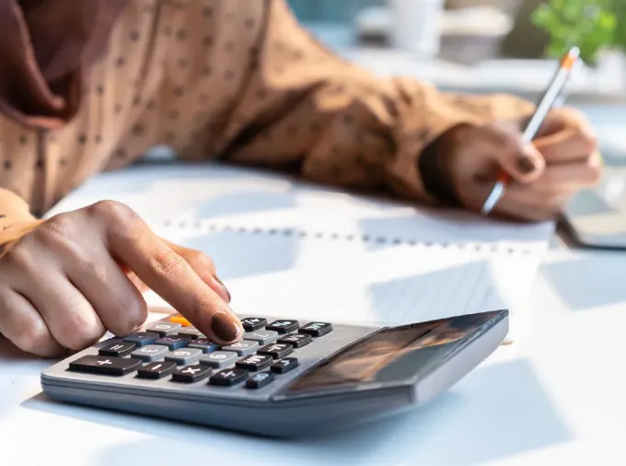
Depth estimate for the calculator, please. Give it in m. Round it. Just the number. 0.47
In three-dimensional space, how far apart are the notebook spiral binding at <340, 237> and the calculator at <277, 372>? Give it in m. Round it. Just the number. 0.24
How much does the calculator measure along its longest side? Give it in m. Round it. Just the number. 0.16
